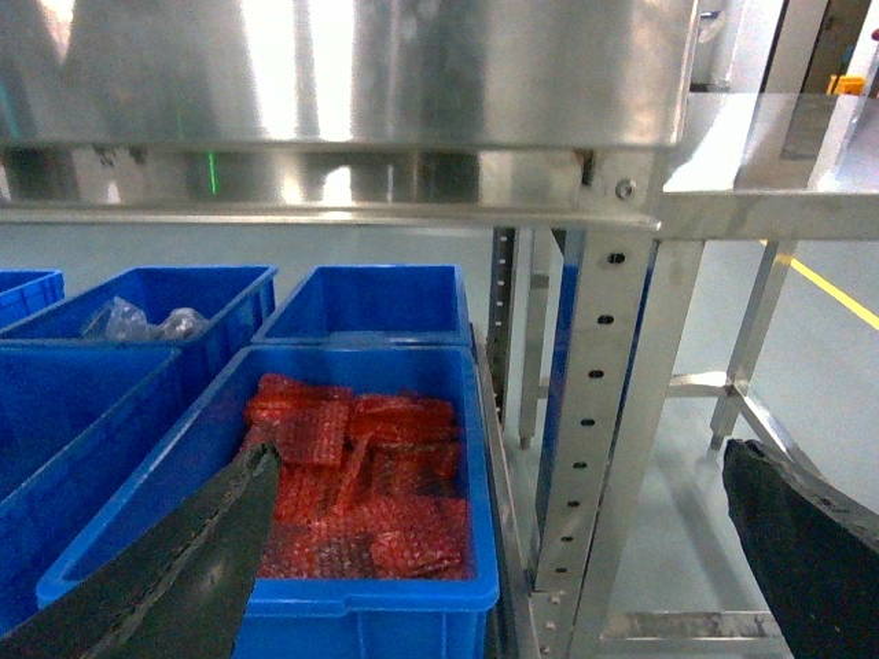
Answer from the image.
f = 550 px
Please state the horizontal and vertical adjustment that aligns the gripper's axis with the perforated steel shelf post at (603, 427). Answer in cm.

12.0 cm right / 23.1 cm down

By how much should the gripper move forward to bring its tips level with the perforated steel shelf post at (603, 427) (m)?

0.297 m

